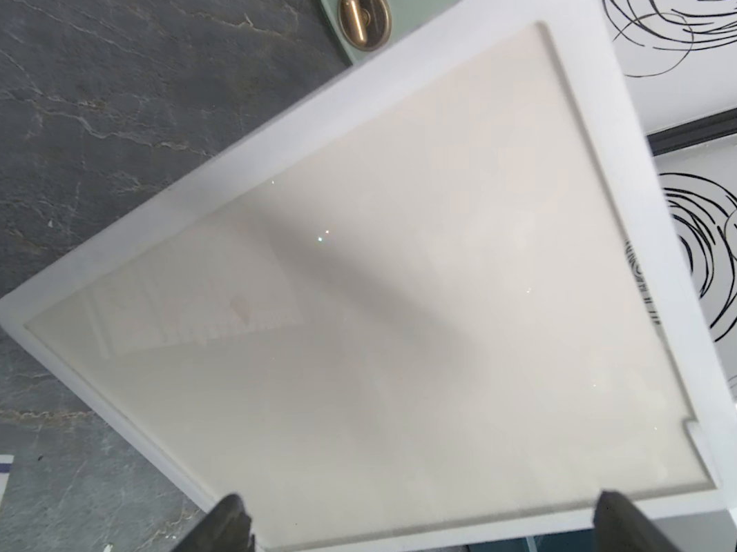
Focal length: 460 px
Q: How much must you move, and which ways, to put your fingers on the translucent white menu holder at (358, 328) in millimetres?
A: left by 19 / up by 3 / forward by 49
